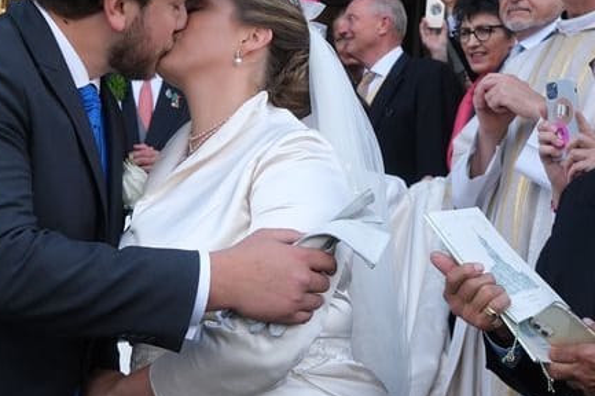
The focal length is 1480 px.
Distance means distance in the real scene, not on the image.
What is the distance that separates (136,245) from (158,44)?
0.41m

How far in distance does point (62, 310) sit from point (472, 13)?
4.37 m

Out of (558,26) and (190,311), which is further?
(558,26)

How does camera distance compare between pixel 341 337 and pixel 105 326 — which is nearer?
pixel 105 326

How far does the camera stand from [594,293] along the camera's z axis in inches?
135

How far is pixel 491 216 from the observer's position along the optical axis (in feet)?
17.5

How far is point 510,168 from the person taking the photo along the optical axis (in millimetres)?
5190

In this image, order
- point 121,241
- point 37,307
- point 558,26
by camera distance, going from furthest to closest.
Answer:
point 558,26 → point 121,241 → point 37,307

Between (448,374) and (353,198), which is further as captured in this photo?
(448,374)

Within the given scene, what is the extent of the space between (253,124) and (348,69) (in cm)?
496

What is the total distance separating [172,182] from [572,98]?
5.60ft

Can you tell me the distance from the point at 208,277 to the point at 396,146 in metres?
4.62

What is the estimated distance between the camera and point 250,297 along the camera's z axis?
8.45 ft

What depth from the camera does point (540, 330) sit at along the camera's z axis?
304 cm

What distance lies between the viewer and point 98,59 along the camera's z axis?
2.87 m

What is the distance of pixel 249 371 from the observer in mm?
2728

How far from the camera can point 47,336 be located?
9.00ft

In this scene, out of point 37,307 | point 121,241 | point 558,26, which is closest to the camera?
point 37,307

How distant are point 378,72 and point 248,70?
4283mm

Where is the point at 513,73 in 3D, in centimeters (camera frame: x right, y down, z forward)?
(80, -46, 554)

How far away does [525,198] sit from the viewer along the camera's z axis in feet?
16.8

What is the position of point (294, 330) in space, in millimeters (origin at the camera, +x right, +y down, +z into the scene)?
(-6, 244, 2734)

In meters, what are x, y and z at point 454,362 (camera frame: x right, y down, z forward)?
(0.57, 0.59, 5.45)
